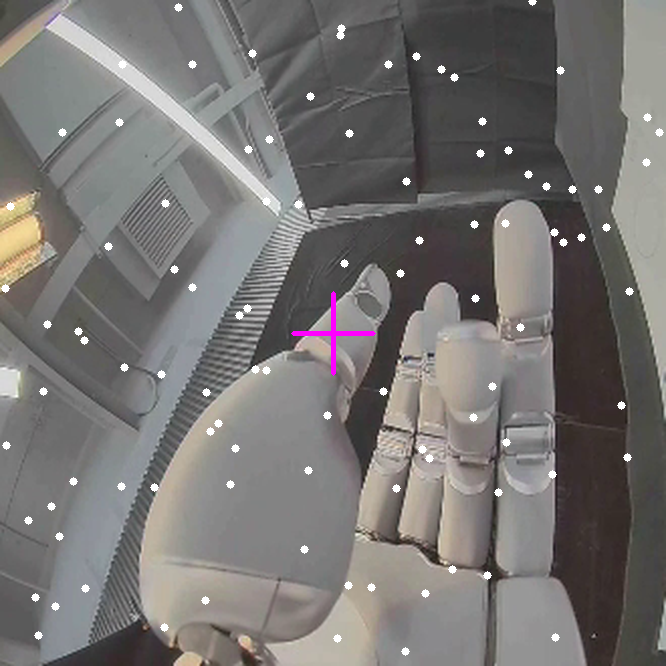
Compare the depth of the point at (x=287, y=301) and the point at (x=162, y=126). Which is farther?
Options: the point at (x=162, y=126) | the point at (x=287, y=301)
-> the point at (x=162, y=126)
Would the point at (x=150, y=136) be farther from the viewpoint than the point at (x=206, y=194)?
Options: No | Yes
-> No
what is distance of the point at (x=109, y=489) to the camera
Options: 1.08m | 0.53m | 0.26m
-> 1.08m
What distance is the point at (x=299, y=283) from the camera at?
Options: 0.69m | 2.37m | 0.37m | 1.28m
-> 1.28m
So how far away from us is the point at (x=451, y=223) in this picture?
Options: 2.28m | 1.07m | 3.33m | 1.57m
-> 1.07m
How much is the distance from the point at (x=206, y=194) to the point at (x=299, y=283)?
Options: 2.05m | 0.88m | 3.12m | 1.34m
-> 1.34m
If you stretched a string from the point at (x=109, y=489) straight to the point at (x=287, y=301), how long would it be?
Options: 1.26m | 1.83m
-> 1.26m
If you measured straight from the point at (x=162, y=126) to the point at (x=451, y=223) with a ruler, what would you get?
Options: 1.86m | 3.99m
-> 1.86m
